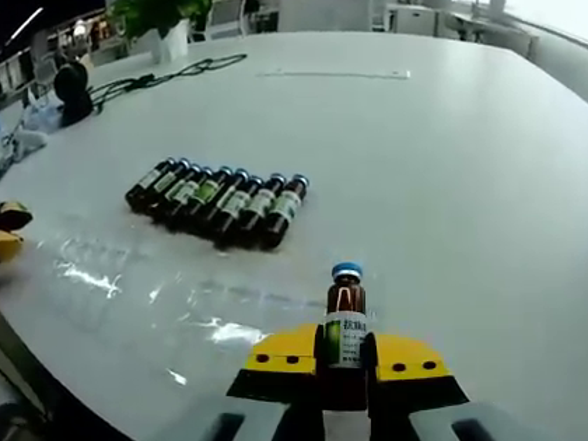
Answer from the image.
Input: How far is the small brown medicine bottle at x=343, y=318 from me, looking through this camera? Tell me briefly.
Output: I'd say 4.3 inches.
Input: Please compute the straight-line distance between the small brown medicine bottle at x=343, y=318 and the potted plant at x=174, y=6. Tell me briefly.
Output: That's roughly 38.3 inches.
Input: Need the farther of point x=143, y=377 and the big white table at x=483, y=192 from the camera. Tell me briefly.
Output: The big white table at x=483, y=192 sits farther back.
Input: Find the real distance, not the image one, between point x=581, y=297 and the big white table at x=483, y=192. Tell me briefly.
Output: roughly 5.2 inches
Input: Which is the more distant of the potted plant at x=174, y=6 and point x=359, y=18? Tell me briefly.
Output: Point x=359, y=18, it's more distant.
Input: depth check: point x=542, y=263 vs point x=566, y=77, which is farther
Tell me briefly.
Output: Point x=566, y=77, by depth.
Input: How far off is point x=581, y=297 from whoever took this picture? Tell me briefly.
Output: 5.1 inches or so.
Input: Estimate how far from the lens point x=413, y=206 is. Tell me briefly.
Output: Looks like 8.8 inches.
